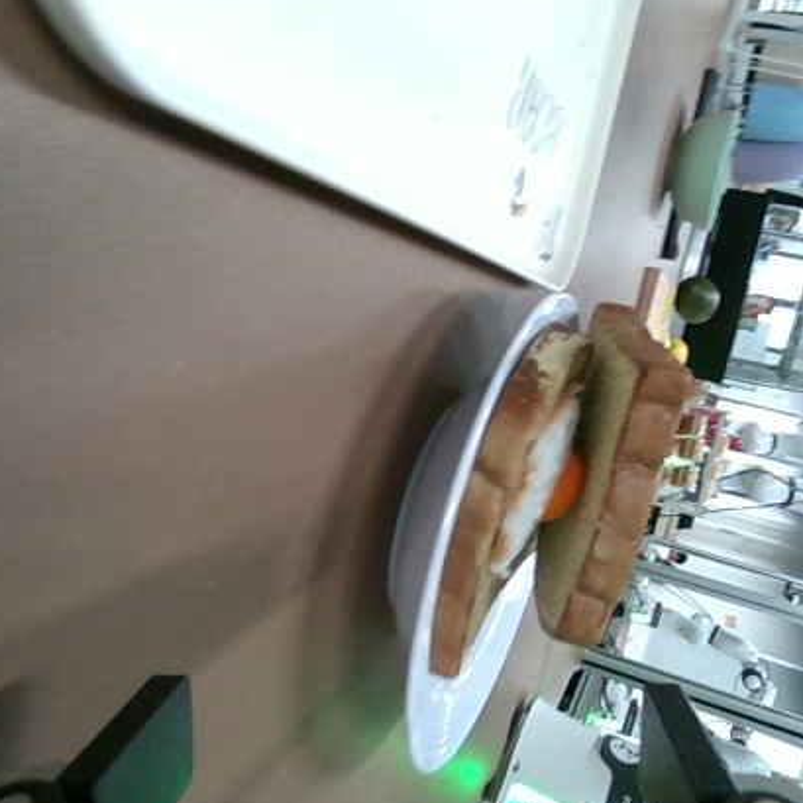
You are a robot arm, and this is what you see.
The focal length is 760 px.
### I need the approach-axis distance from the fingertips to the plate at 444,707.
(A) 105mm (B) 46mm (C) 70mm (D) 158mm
(D) 158mm

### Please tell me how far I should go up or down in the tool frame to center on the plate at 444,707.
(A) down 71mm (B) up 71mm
(A) down 71mm

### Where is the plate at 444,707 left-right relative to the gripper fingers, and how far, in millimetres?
right 1mm

